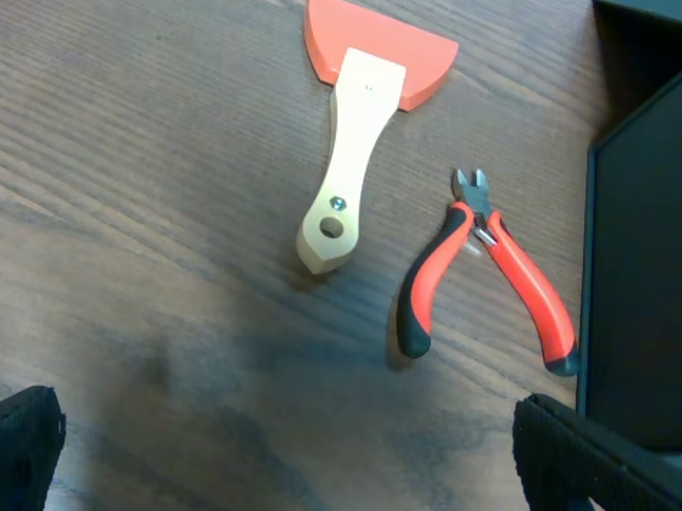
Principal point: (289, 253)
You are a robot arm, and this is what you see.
Operator: The cream handle's position minus the fingertip position, in camera axes x right, y up, z backward, units of cm: what is it?
Robot: (4.2, 12.5, -14.7)
Operator: Tell me where the orange blade is, measured from the fingertips: x, y, z in cm, camera axes x right, y up, z backward.
Robot: (3.2, 16.3, -16.9)
